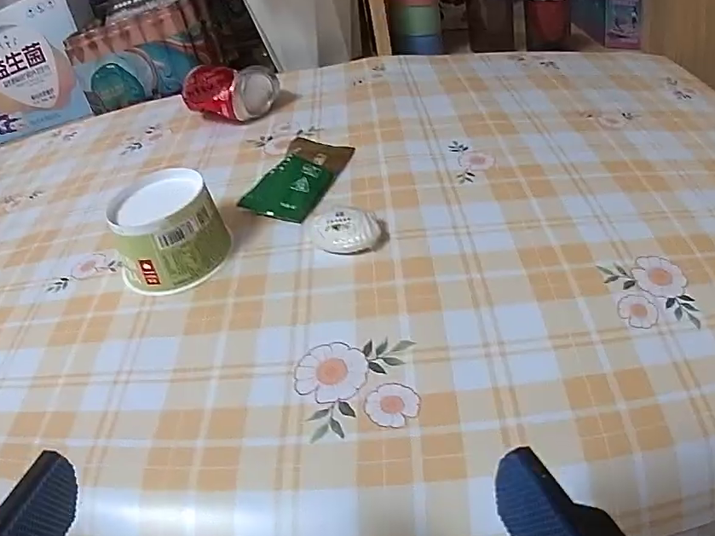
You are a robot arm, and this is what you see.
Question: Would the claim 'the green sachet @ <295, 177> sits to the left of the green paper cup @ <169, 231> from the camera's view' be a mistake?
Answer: Yes

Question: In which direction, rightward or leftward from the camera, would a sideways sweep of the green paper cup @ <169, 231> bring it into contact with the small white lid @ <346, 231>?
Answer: Rightward

